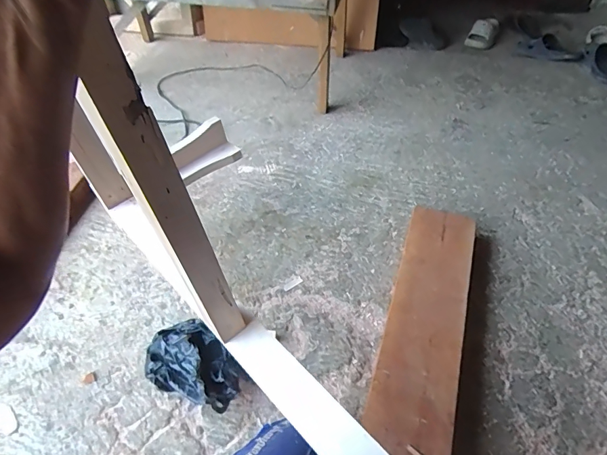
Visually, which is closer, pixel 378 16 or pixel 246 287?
pixel 246 287

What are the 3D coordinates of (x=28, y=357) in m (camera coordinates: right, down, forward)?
(-0.574, 0.271, 0.880)

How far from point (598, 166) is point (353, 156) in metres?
0.73

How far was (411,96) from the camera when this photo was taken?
1532 millimetres

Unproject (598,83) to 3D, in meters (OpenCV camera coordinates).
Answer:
(1.082, -0.528, 1.546)

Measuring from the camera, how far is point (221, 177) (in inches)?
49.37

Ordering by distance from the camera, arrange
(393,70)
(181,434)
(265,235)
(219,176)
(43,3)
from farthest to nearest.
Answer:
(393,70), (219,176), (265,235), (181,434), (43,3)

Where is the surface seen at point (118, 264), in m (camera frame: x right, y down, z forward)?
(-0.453, 0.091, 1.034)

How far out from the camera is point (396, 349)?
2.701 feet

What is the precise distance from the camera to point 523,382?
840 millimetres

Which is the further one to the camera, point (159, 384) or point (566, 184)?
point (566, 184)

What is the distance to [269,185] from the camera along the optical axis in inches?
48.65

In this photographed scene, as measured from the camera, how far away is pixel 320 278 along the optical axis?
1013mm

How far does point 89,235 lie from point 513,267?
3.534 feet

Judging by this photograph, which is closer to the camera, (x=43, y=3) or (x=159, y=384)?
(x=43, y=3)

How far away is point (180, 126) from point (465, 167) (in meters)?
0.93

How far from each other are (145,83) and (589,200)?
1.53 meters

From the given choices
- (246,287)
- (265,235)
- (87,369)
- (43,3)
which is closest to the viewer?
(43,3)

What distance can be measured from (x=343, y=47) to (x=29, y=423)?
5.372ft

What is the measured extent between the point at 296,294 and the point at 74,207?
653 millimetres

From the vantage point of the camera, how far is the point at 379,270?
102.5cm

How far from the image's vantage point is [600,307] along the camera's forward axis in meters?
0.95

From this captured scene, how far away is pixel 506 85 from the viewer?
1591 mm
